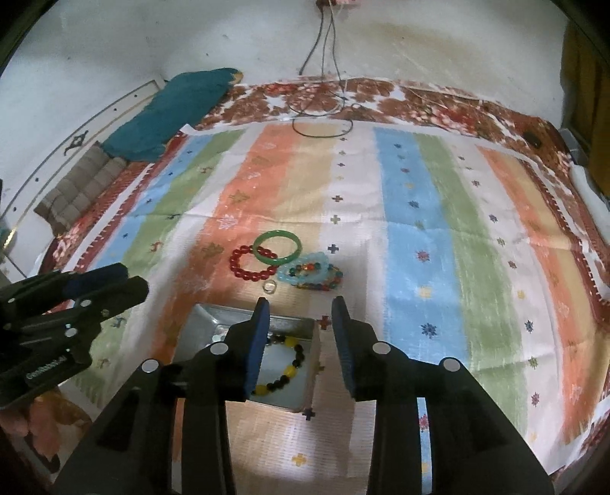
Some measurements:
Give a pixel on the teal pillow, and its distance along the optical axis in centimeters.
(x=172, y=110), 67.1 centimetres
Estimate, in the real 3D scene, the distance from the spot at pixel (x=389, y=133) to the spot at pixel (x=262, y=322). Report lengths in centimeters. Leave out the unit.
64.0
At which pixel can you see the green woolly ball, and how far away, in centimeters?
no green woolly ball in view
The striped cloth near (x=439, y=236) is how far from the camera (centimeters)? Leave out the unit.
33.7
Tell me if the spot at pixel (x=427, y=217) is farther away than the spot at pixel (x=339, y=99). (Y/N)
N
